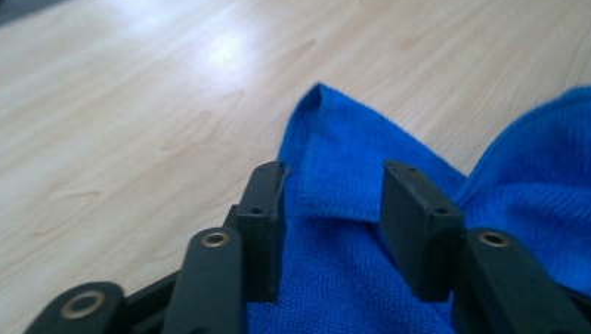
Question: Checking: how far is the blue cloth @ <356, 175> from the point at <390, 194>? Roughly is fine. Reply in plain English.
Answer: Looks like 0.07 metres.

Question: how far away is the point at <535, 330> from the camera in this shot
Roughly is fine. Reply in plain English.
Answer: Depth: 0.05 metres.

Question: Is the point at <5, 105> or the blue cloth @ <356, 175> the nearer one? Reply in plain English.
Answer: The blue cloth @ <356, 175> is nearer.

